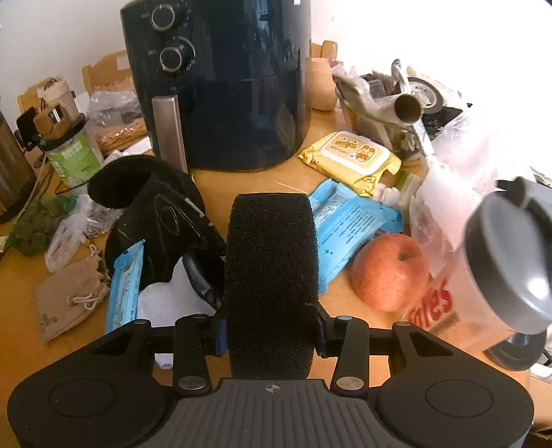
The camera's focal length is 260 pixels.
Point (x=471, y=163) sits 10.4 inches from the camera.
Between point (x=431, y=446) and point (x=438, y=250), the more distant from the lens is point (x=438, y=250).
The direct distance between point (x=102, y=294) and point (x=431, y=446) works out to 13.0 inches.
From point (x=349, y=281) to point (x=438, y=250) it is 4.4 inches.
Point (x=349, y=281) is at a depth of 11.1 inches.
